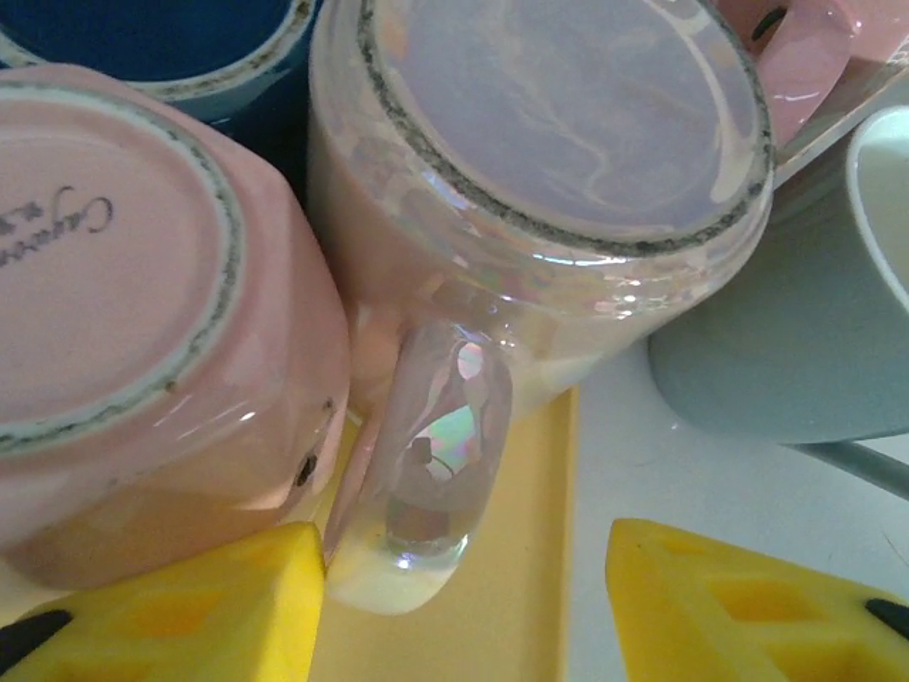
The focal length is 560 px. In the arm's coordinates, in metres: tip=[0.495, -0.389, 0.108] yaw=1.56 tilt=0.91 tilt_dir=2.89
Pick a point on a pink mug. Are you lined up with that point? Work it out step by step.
Pink mug: pixel (129, 284)
Where the gripper would land if it went straight down: (464, 548)
Error right in the picture ≈ -0.049 m
Error up in the picture ≈ 0.024 m
Picture right, in the arm's axes = (cos(yaw), sin(yaw)) = (cos(1.56), sin(1.56)) = (0.011, 1.000)
Picture up, in the arm's axes = (-sin(yaw), cos(yaw)) = (-1.000, 0.011)
Move = error right * picture right + error up * picture up = -0.049 * (0.011, 1.000) + 0.024 * (-1.000, 0.011) = (-0.025, -0.049) m
New position = tip + move = (0.495, -0.389) + (-0.025, -0.049) = (0.470, -0.438) m
Distance to move = sqrt((-0.025)^2 + (-0.049)^2) = 0.055 m
Lined up (within 0.02 m)? 0.055 >= 0.02, so no
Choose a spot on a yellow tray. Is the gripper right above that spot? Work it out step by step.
Yellow tray: pixel (526, 570)
Where the gripper would land if it went straight down: (464, 548)
Error right in the picture ≈ 0.043 m
Error up in the picture ≈ -0.002 m
Picture right, in the arm's axes = (cos(yaw), sin(yaw)) = (cos(1.56), sin(1.56)) = (0.011, 1.000)
Picture up, in the arm's axes = (-sin(yaw), cos(yaw)) = (-1.000, 0.011)
Move = error right * picture right + error up * picture up = 0.043 * (0.011, 1.000) + (-0.002) * (-1.000, 0.011) = (0.002, 0.043) m
New position = tip + move = (0.495, -0.389) + (0.002, 0.043) = (0.497, -0.346) m
Distance to move = sqrt(0.002^2 + 0.043^2) = 0.043 m
Lined up (within 0.02 m)? 0.043 >= 0.02, so no
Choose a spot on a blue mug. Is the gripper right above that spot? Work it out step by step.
Blue mug: pixel (186, 58)
Where the gripper would land if it went straight down: (464, 548)
Error right in the picture ≈ -0.058 m
Error up in the picture ≈ 0.086 m
Picture right, in the arm's axes = (cos(yaw), sin(yaw)) = (cos(1.56), sin(1.56)) = (0.011, 1.000)
Picture up, in the arm's axes = (-sin(yaw), cos(yaw)) = (-1.000, 0.011)
Move = error right * picture right + error up * picture up = -0.058 * (0.011, 1.000) + 0.086 * (-1.000, 0.011) = (-0.087, -0.057) m
New position = tip + move = (0.495, -0.389) + (-0.087, -0.057) = (0.408, -0.446) m
Distance to move = sqrt((-0.087)^2 + (-0.057)^2) = 0.104 m
Lined up (within 0.02 m)? 0.104 >= 0.02, so no
